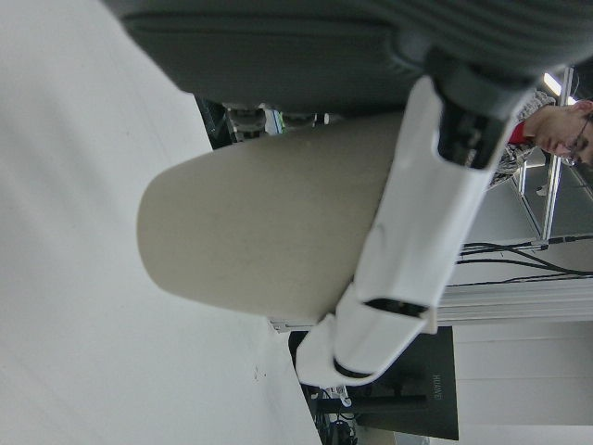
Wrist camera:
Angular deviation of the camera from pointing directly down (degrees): 75
